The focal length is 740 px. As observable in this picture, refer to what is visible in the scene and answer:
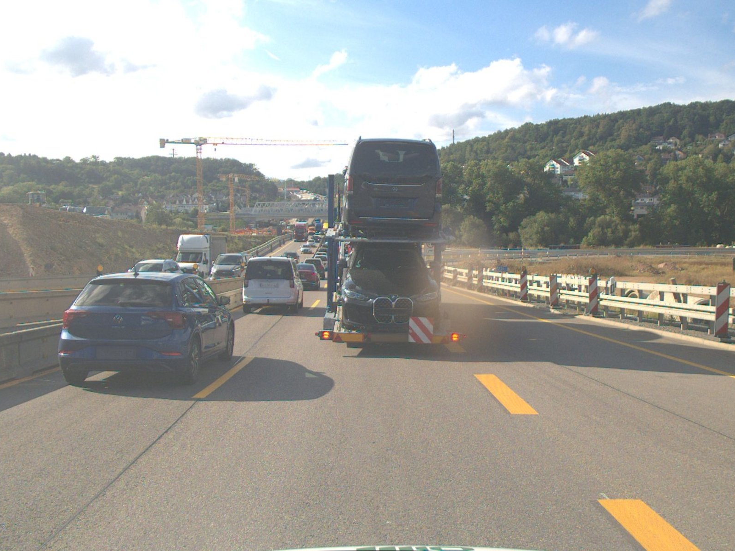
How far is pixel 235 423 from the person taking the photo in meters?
7.47

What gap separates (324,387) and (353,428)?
2.49 meters

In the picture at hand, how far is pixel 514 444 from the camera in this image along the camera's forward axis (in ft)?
21.9

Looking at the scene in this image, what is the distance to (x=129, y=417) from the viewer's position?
25.7 feet

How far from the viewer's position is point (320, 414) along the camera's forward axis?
7.94 meters

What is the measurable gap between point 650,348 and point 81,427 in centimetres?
1121

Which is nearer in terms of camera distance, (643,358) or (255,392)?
(255,392)

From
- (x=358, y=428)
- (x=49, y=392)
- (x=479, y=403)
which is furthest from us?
(x=49, y=392)

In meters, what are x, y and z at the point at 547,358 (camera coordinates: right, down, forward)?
(3.15, 1.38, 12.93)

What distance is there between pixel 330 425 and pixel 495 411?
6.30 ft

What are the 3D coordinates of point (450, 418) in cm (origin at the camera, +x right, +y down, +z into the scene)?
(86, 140, 761)

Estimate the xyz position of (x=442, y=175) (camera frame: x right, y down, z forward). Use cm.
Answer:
(166, -211, 1641)

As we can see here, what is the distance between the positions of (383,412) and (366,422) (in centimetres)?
66

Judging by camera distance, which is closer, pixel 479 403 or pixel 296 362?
pixel 479 403

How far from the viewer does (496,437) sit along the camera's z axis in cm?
684

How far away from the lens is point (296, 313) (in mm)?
24419

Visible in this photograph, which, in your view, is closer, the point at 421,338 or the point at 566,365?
the point at 566,365

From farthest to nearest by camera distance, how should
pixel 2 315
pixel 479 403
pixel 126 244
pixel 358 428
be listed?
pixel 126 244 → pixel 2 315 → pixel 479 403 → pixel 358 428

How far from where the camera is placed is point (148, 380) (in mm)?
9574

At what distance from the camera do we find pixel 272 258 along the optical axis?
24.1 meters

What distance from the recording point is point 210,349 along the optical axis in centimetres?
1055

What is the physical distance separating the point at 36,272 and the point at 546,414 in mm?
35151

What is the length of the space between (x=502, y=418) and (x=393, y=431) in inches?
51.4
